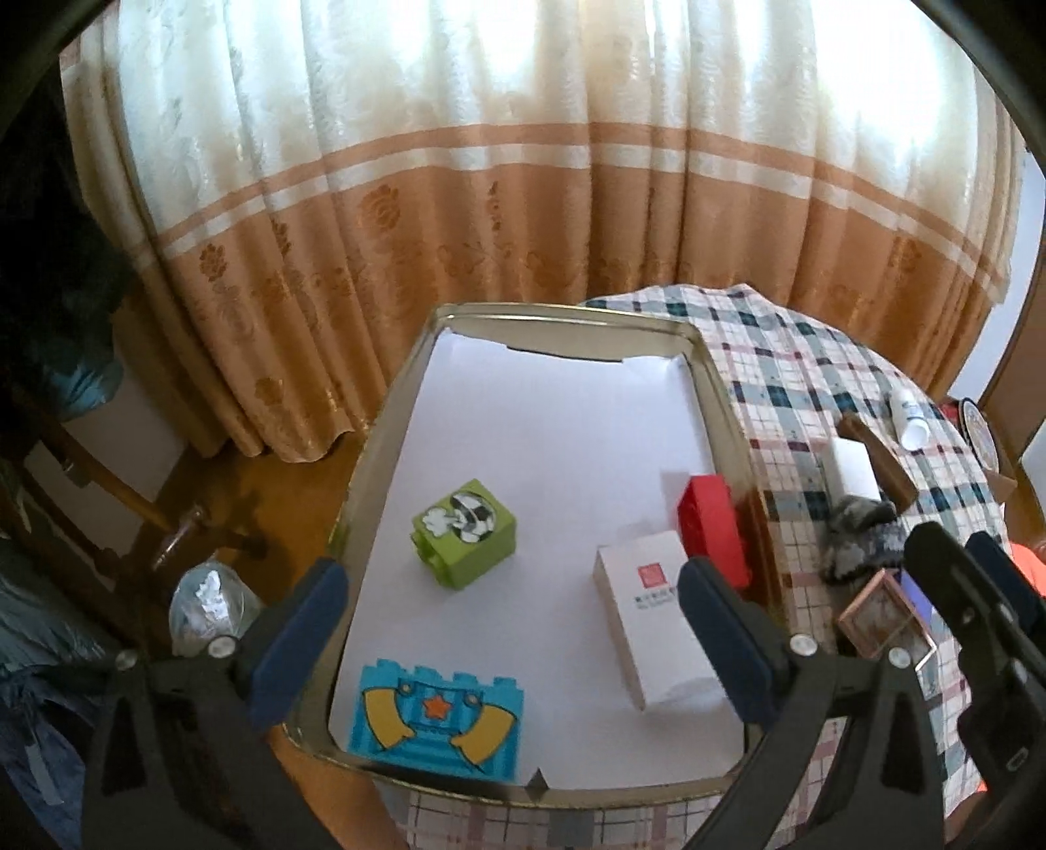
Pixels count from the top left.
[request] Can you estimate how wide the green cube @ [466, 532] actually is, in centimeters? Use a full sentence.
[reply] Side to side, the width of the green cube @ [466, 532] is about 4.5 cm.
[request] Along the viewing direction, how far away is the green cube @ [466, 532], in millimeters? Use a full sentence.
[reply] Measured from the camera, the green cube @ [466, 532] is 173 mm away.
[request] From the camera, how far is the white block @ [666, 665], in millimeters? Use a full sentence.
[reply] The white block @ [666, 665] sits 135 mm from the camera.
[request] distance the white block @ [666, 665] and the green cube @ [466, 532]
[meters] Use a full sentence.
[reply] The vector from the white block @ [666, 665] to the green cube @ [466, 532] has a length of 0.103 m.
